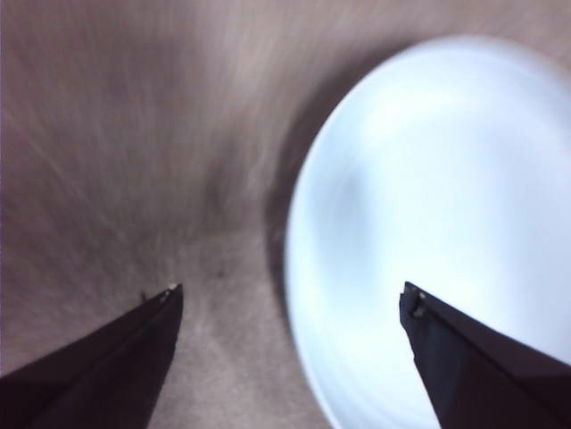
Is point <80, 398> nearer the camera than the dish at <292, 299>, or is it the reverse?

point <80, 398>

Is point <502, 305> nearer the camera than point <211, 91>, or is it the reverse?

point <211, 91>

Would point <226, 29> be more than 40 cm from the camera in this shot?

no

